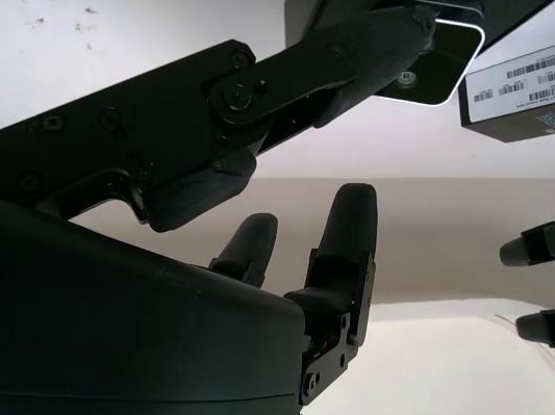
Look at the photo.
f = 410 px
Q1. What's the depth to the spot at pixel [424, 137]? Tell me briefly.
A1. The spot at pixel [424, 137] has a depth from the camera of 0.492 m.

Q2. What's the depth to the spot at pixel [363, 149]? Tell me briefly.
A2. The spot at pixel [363, 149] has a depth from the camera of 0.548 m.

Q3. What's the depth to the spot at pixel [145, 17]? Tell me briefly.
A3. The spot at pixel [145, 17] has a depth from the camera of 0.218 m.

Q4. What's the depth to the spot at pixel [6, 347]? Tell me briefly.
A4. The spot at pixel [6, 347] has a depth from the camera of 0.049 m.

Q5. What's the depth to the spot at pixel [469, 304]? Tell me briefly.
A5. The spot at pixel [469, 304] has a depth from the camera of 0.888 m.

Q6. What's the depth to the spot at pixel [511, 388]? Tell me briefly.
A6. The spot at pixel [511, 388] has a depth from the camera of 1.024 m.

